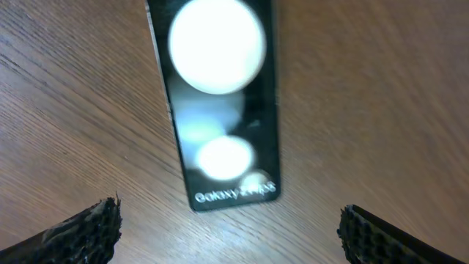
Operator: Which direction and how far sideways to align the fingertips with the phone @ (214, 34) (cm)? Reply in plain English.
Robot: I need to move sideways to line up with the phone @ (214, 34), and the move is 1.1 centimeters to the left.
Operator: How much reach is still needed along the approach axis to get level with the phone @ (214, 34) (cm)? Reply in plain English.
Robot: Ignoring sideways offset, the phone @ (214, 34) is ahead of the fingertips along the tool axis by 7.8 centimeters.
